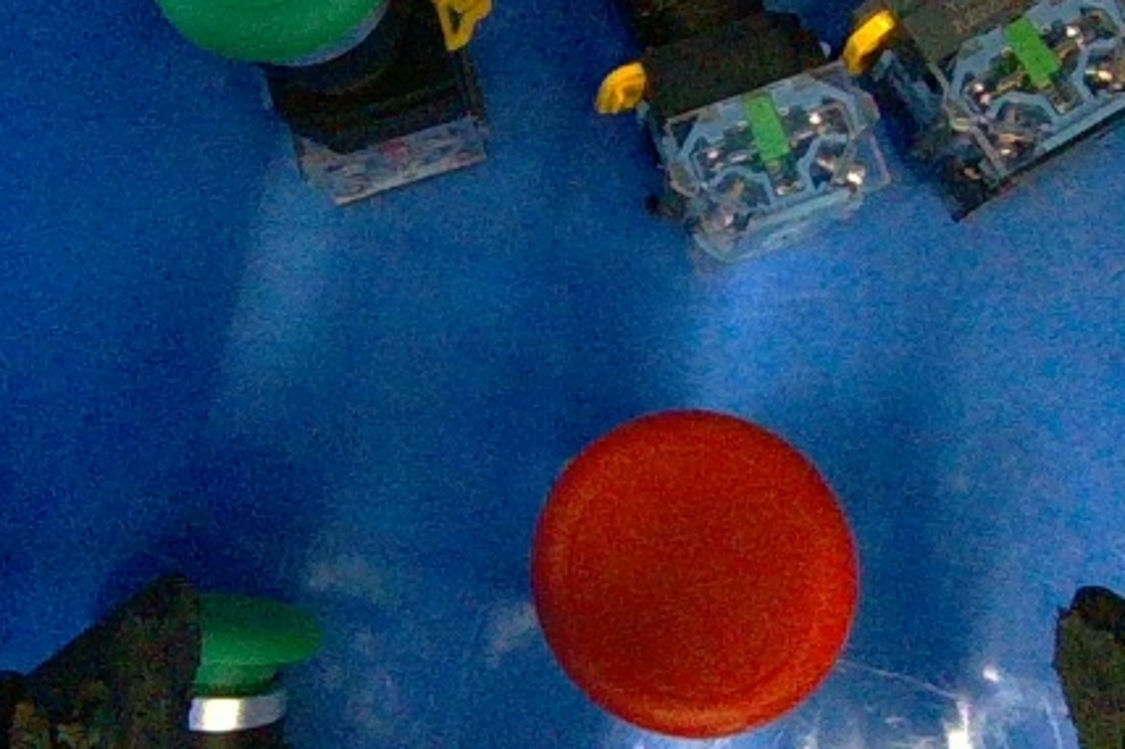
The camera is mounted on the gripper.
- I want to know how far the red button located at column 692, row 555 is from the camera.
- About 4.8 in.
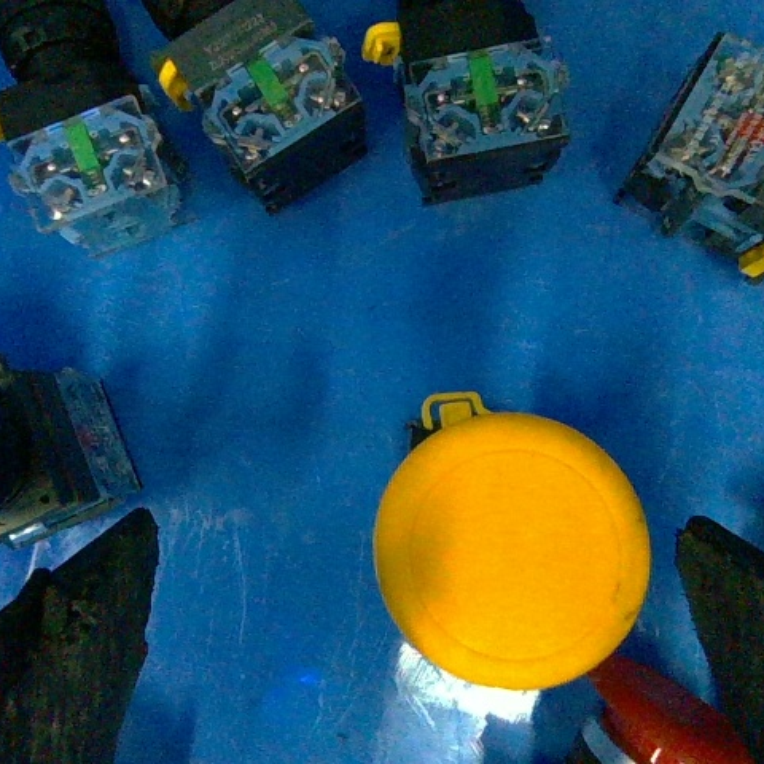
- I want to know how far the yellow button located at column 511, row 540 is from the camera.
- About 3.4 in.
